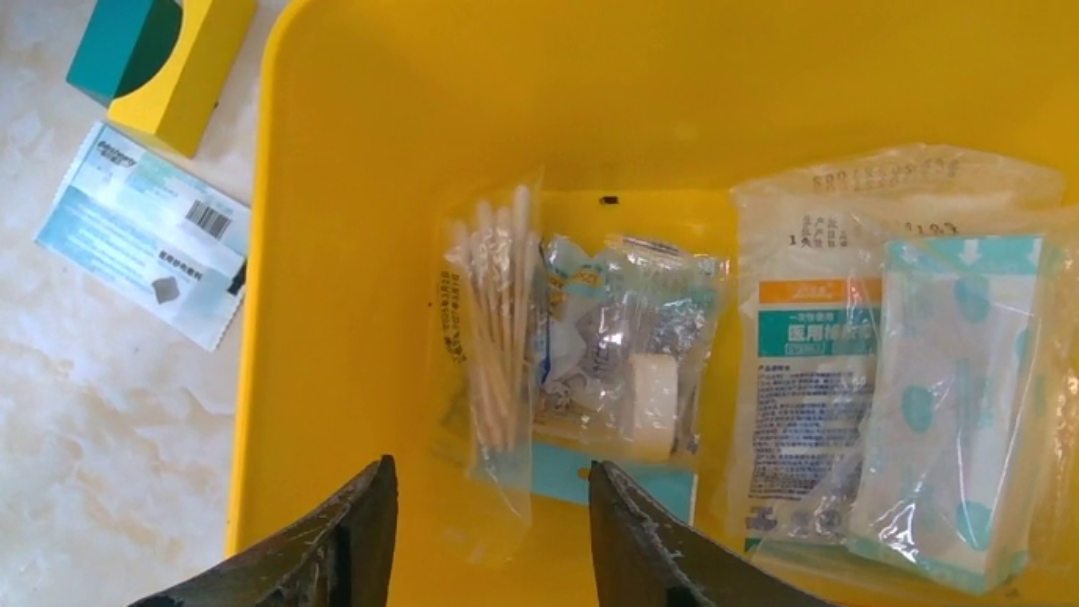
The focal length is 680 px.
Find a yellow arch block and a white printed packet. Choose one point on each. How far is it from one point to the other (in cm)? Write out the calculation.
Yellow arch block: at (165, 110), depth ~ 26.7 cm
White printed packet: at (141, 223), depth ~ 28.7 cm
Offset across the image ~ 4.5 cm
Depth offset = 28.7 - 26.7 = 2.0 cm
Total distance = sqrt(offset across the image**2 + depth offset**2) = sqrt(4.5**2 + 2.0**2) = 4.9 cm
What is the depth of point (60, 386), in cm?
29.0
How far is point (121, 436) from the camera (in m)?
0.28
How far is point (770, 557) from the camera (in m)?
0.20
